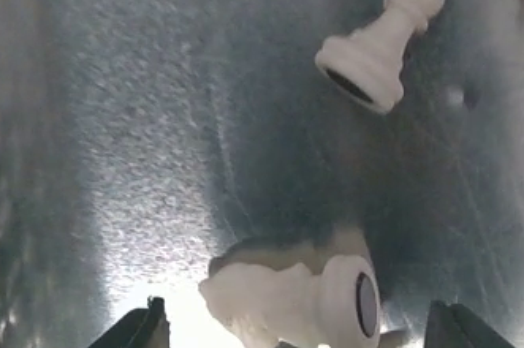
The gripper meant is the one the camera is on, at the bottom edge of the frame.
end effector centering move for the cream-white pawn at <361, 62>	Right by 10 millimetres; up by 37 millimetres.
remaining stroke from the fingertips to the cream-white pawn at <361, 62>	23 millimetres.
